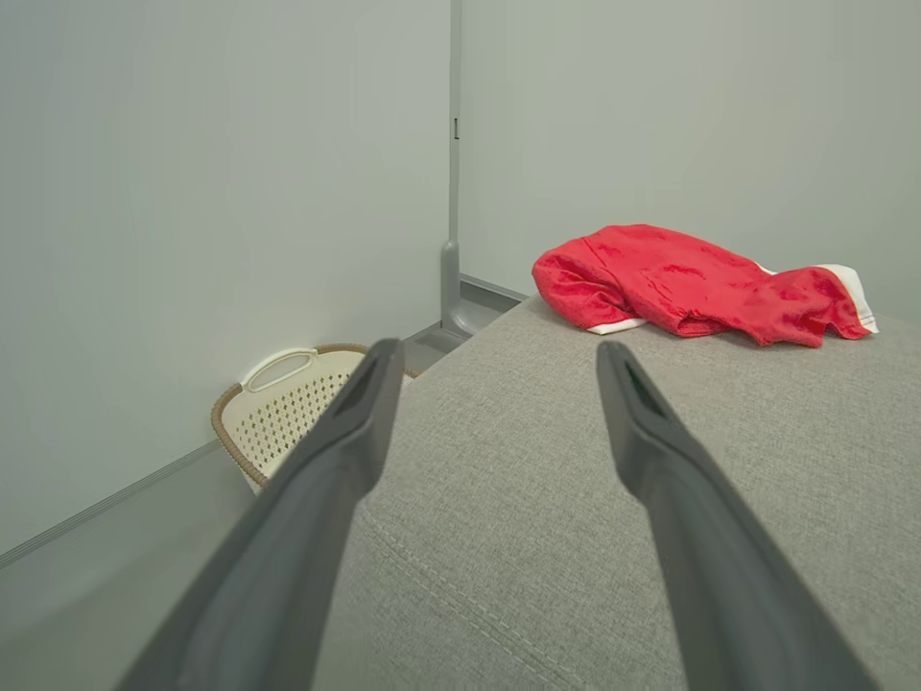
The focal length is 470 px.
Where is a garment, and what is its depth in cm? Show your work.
Location: (687, 282)
Edges: (532, 273), (864, 295)
Span in pixels = √((864 - 532)² + (295 - 273)²) = 333 px
Physical span ≈ 29.9 cm
Distance = focal length · physical span / span in pixels = 470 · 29.9 / 333 = 42.2 cm
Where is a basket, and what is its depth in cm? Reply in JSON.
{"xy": [284, 408], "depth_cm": 69.7}
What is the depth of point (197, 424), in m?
0.615
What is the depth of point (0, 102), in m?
0.361
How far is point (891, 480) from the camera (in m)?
0.268
